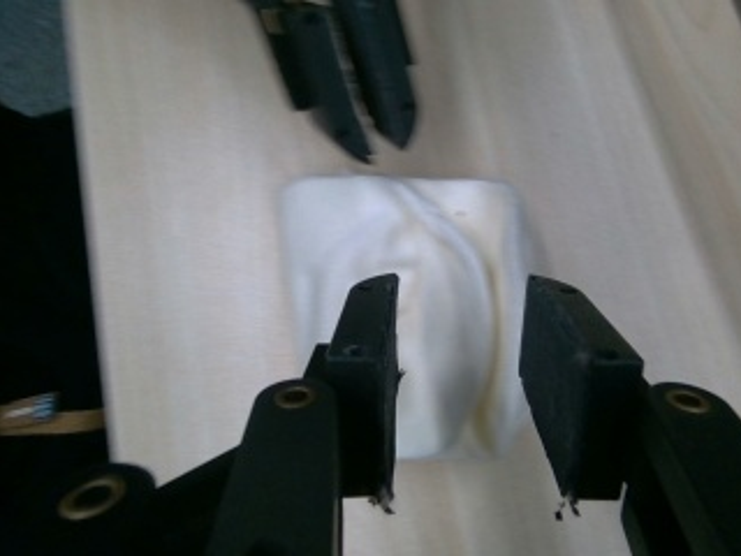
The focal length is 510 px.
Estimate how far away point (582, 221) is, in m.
0.17
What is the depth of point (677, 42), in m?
0.18
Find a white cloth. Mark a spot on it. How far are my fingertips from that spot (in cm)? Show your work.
Where the fingertips would meet: pixel (451, 307), depth ≈ 11.2 cm
White cloth: pixel (438, 232), depth ≈ 13.7 cm
Ahead = object depth - fingertip depth = 13.7 - 11.2 = 2.5 cm
Right of the fingertips ≈ -0.1 cm
Down from the fingertips ≈ -1.9 cm
Total distance = √(ahead² + right² + down²) = √(2.5² + (-0.1)² + (-1.9)²) = 3.1 cm
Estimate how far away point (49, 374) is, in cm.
25.2
